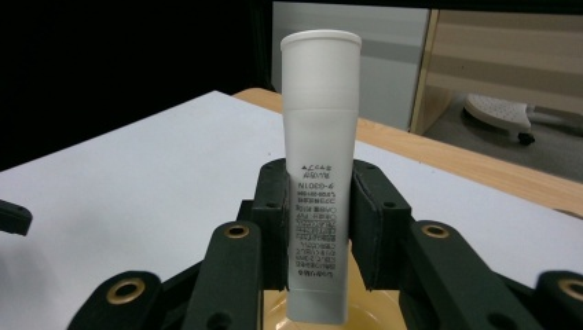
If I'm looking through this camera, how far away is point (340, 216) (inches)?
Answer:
3.5 in
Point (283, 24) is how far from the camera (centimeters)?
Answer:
165.7 cm
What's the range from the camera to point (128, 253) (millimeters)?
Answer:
266 mm
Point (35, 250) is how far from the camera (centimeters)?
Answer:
27.4 cm
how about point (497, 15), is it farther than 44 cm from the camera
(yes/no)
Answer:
yes
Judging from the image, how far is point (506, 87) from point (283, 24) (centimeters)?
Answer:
112.2 cm
